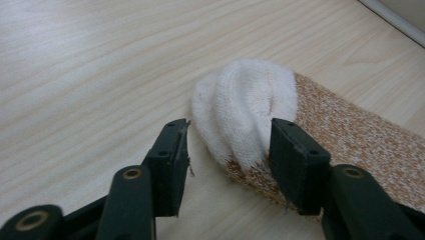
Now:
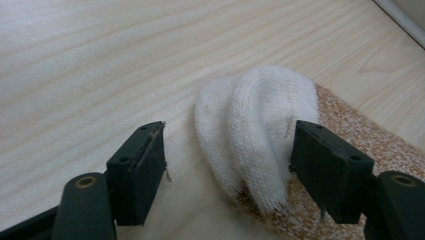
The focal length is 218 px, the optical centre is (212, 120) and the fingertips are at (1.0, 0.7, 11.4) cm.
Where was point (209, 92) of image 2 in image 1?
[203, 84]
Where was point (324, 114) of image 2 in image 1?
[302, 95]
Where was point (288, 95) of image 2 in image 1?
[268, 81]
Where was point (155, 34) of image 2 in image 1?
[160, 44]
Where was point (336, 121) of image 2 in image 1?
[315, 102]
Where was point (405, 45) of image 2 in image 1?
[392, 38]
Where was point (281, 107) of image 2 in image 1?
[262, 90]
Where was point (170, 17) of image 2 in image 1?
[172, 30]
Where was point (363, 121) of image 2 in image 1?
[340, 102]
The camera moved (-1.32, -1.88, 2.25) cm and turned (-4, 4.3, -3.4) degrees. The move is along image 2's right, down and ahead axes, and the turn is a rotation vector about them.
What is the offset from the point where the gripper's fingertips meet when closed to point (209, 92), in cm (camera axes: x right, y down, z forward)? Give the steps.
In image 1: (203, 84)
Lens distortion: small
With the camera's turn undone = (203, 84) rotated by (4, -4.3, 3.4) degrees = (189, 67)
Shift in y = 67 - 92 = -25 px
Pixels from centre = 67 - 120 = -53 px
Depth = (focal length × move down - pixels from centre × move ahead) / shift = (218 × (-1.88) - (-53) × 2.25) / (-25) = (-409.84 - (-119.25)) / (-25) = -290.59 / (-25) = 11.6 cm
Right of the camera = (x - centre x) × depth / focal length = (209 - 212) × 11.6 / 218 = -0.2 cm
Down from the camera = (y - centre y) × depth / focal length = (92 - 120) × 11.6 / 218 = -1.5 cm
Offset = (right, down, depth) - fingertips = (-0.2, -1.5, 11.6) - (1.0, 0.7, 11.4) = (-1.2, -2.2, 0.2) cm
If I closed now, would that point be between the fingertips? no
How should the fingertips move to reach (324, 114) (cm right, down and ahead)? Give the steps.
In image 1: (302, 95)
Lens distortion: small
With the camera's turn undone = (302, 95) rotated by (4, -4.3, 3.4) degrees = (286, 85)
Shift in x = 286 - 324 = -38 px
Pixels from centre = 286 - 212 = 74 px
Depth = (focal length × move right - pixels from centre × move ahead) / shift = (218 × (-1.32) - 74 × 2.25) / (-38) = (-287.76 - 166.5) / (-38) = -454.26 / (-38) = 12.0 cm
Right of the camera = (x - centre x) × depth / focal length = (324 - 212) × 12.0 / 218 = 6.2 cm
Down from the camera = (y - centre y) × depth / focal length = (114 - 120) × 12.0 / 218 = -0.3 cm
Offset = (right, down, depth) - fingertips = (6.2, -0.3, 12.0) - (1.0, 0.7, 11.4) = (5.2, -1.0, 0.6) cm
If I closed now, would that point be between the fingertips? no
